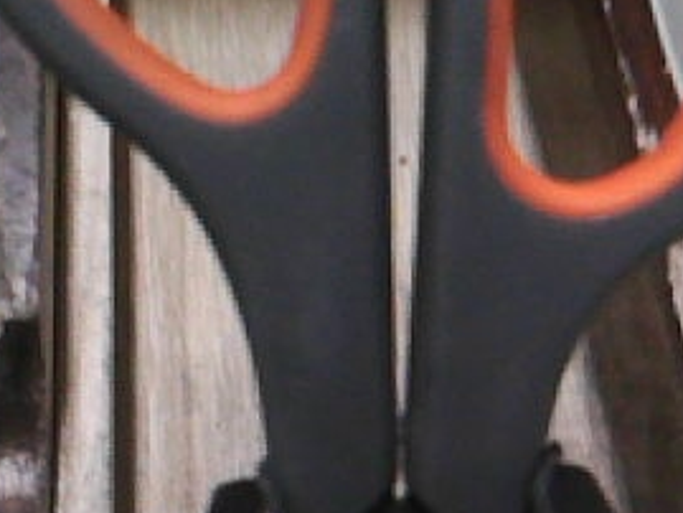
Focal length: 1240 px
In this image, which is closer: the surface at (270, 189) or the surface at (615, 21)?
the surface at (270, 189)

In three-dimensional space, how far apart are the surface at (374, 311) and the surface at (470, 194)?
0.014 meters

Estimate the true distance between the surface at (425, 445) and the surface at (270, 189).
0.028 meters

Along the viewing direction, how far away is the surface at (204, 285)?
0.280 meters

What's the camera depth reading for the surface at (470, 194)?
0.113 meters

Let me know the depth of the surface at (316, 135).
0.111 meters

what depth is the surface at (425, 445) at
0.114 meters

